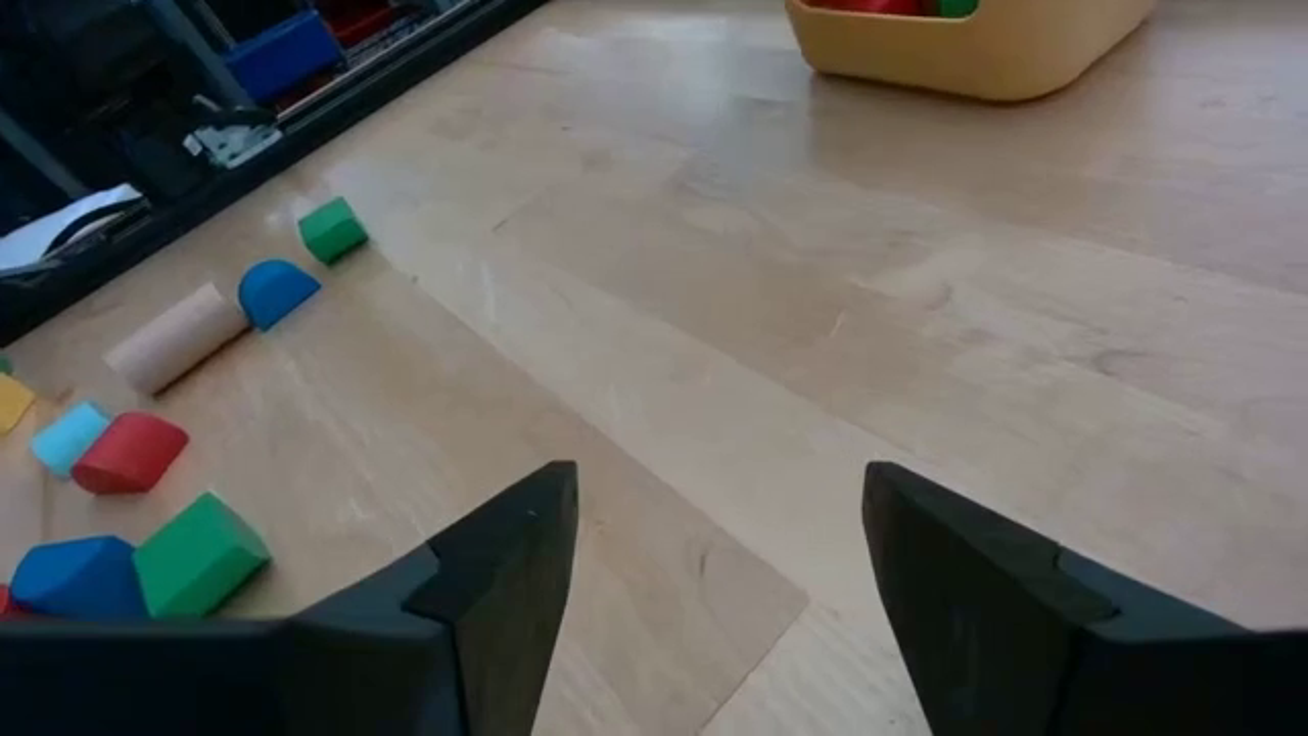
Operator: Assuming identical actual sizes, which would cover fewer pixels: the small green cube @ (201, 555) or the plain wood cylinder @ (201, 319)?
Robot: the plain wood cylinder
Operator: If this photo were printed on thin paper and viewed from the back against a light, which side would the small green cube @ (201, 555) be on, left or right?
Robot: right
Operator: Which side of centre, left or right, is the only one the red block @ (125, 463) is present in?
Robot: left
Operator: If the small green cube @ (201, 555) and the plain wood cylinder @ (201, 319) swapped places, would the small green cube @ (201, 555) end up farther from the camera than it is now?
Robot: yes
